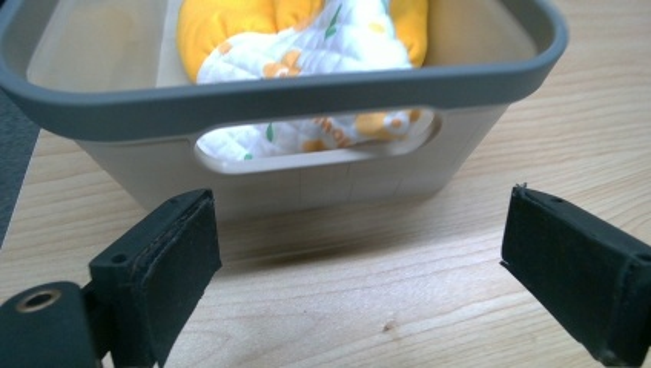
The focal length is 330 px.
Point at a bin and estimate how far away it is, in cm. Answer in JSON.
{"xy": [94, 78], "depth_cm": 14.5}
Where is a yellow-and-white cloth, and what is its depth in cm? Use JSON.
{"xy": [340, 39], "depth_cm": 13.2}
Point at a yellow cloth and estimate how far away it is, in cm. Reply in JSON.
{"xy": [214, 19], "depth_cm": 19.2}
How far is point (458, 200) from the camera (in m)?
0.185
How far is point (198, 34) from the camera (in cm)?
19.2
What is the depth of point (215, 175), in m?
0.124
